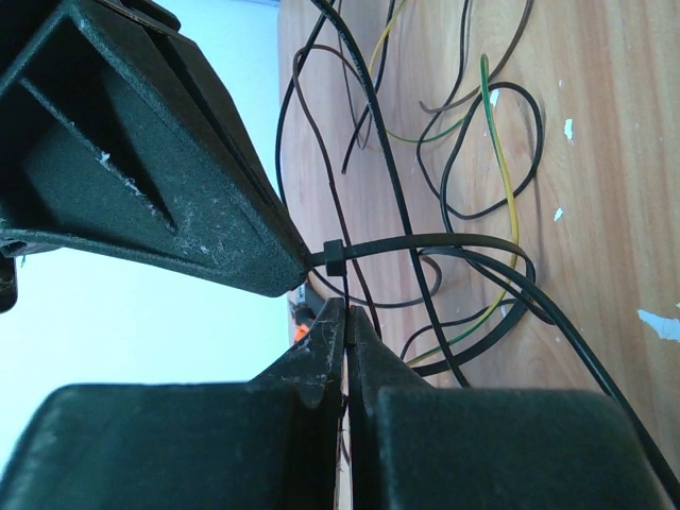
The front-to-back separation from the spot at (x=383, y=44) back to the spot at (x=51, y=375) is 29.3 cm.
From where the picture was taken, the spot at (x=313, y=368) is about 8.6 cm away.
Judging by eye, the spot at (x=485, y=313) is 16.6 cm from the camera.
The depth of the spot at (x=567, y=29) is 12.8 cm.
The scene depth at the spot at (x=164, y=361) is 60.8 cm.
In this image, the depth of the spot at (x=460, y=429) is roughly 3.2 cm.
